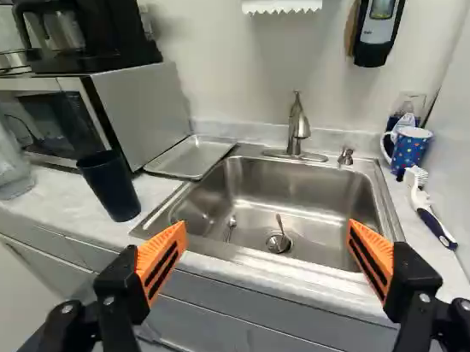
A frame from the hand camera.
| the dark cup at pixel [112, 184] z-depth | 46.1 centimetres |
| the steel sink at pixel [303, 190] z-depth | 79.8 centimetres |
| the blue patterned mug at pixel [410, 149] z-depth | 60.0 centimetres |
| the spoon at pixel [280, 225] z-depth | 78.4 centimetres |
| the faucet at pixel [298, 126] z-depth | 55.5 centimetres |
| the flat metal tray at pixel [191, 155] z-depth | 81.9 centimetres |
